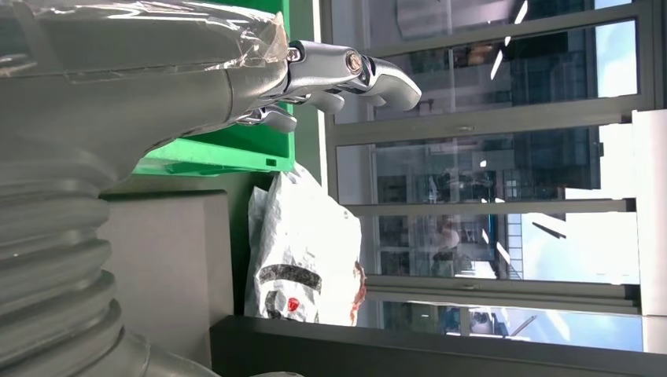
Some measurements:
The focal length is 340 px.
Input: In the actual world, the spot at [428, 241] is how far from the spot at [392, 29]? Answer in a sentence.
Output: The segment joining the spot at [428, 241] and the spot at [392, 29] has a length of 146.1 centimetres.
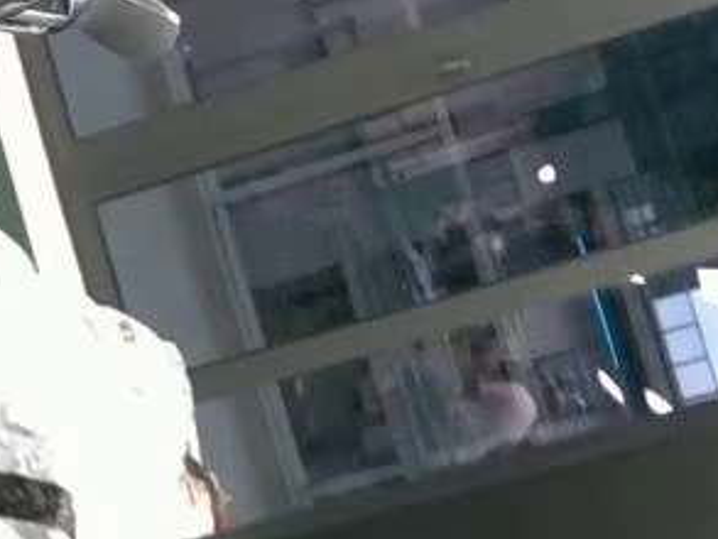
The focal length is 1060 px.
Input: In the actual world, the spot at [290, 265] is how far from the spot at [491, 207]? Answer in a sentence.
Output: The segment joining the spot at [290, 265] and the spot at [491, 207] has a length of 45.9 centimetres.
